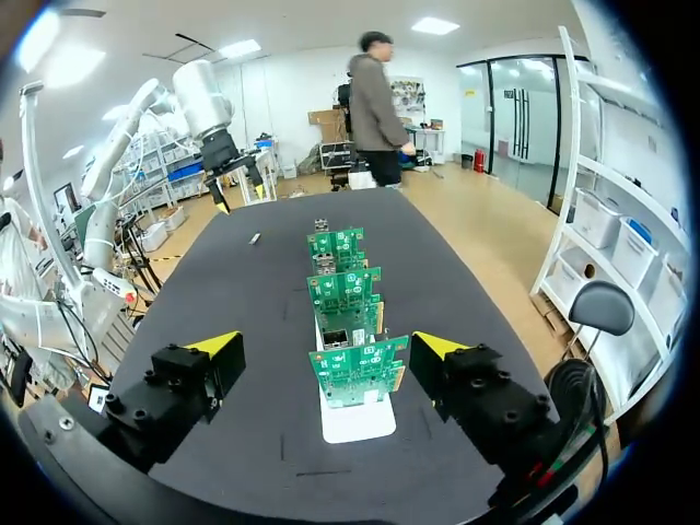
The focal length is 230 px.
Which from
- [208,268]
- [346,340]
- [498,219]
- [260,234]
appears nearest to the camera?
[346,340]

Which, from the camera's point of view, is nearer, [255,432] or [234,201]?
[255,432]

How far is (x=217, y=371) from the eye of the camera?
0.249 feet

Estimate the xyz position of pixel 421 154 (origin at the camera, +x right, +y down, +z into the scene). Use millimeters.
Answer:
(1507, -1766, 3585)

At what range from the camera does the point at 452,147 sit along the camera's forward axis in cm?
399.2

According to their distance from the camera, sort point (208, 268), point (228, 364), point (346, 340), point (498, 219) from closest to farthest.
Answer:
point (228, 364) < point (346, 340) < point (208, 268) < point (498, 219)

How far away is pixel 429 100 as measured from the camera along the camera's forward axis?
3.43m

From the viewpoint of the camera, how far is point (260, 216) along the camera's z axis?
2.314ft

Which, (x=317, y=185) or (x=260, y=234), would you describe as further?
(x=317, y=185)

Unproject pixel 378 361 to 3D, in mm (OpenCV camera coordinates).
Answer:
(31, 75, 150)

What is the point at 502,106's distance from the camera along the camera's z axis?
8.559ft

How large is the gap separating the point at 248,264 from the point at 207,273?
0.350 ft

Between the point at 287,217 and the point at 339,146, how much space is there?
2.98 meters

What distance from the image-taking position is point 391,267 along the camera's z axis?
43.2cm

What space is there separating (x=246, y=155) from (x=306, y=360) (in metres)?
0.44

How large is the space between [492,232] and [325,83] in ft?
11.15

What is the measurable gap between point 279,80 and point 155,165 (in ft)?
9.84

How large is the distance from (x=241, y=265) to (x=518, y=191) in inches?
155.74

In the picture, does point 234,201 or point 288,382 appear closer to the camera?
point 288,382

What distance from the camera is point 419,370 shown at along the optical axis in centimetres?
9.0

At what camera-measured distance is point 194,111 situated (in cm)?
34.8

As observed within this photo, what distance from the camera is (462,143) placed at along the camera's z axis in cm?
398.5

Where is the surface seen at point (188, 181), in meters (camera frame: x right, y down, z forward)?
(-2.878, -1.458, 3.696)
